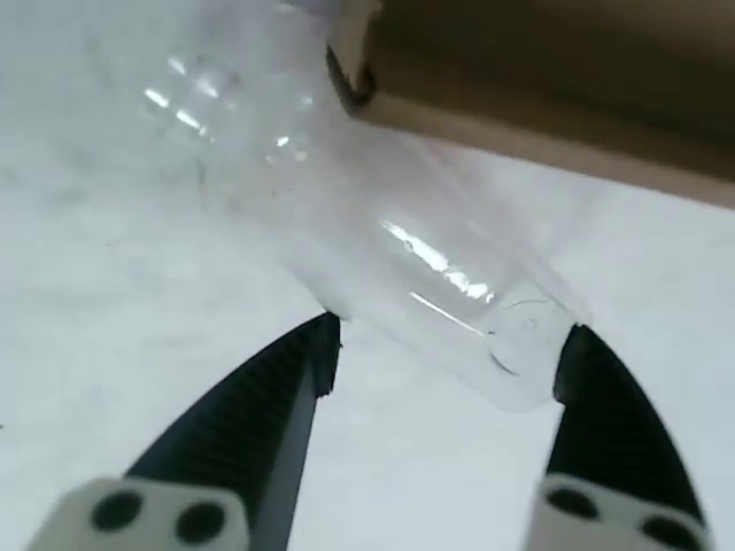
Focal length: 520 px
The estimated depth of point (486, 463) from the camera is 20.7 cm.
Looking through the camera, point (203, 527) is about 7.2 cm away.
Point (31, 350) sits 15.4 cm from the camera.
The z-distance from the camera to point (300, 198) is 14.7 cm.
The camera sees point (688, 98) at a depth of 15.5 cm.
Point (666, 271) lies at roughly 18.2 cm from the camera.
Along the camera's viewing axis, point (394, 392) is 18.5 cm out.
